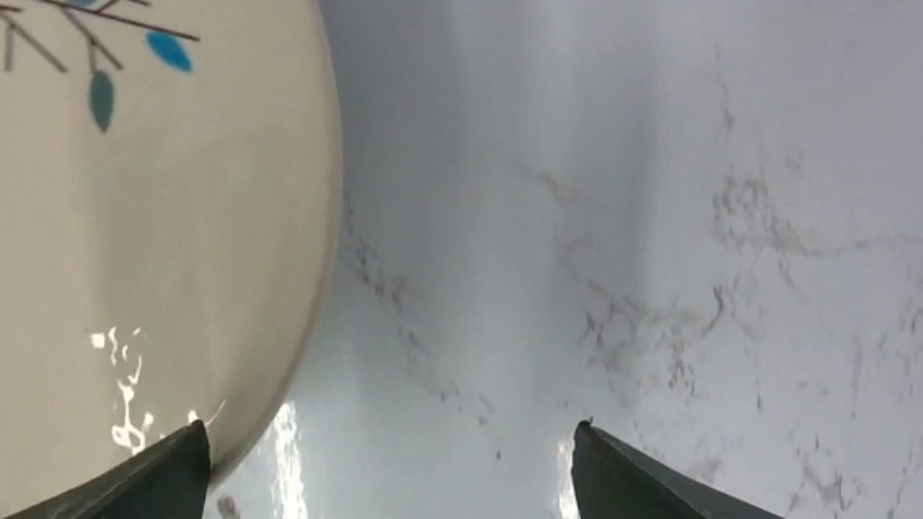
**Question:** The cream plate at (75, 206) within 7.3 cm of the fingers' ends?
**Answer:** no

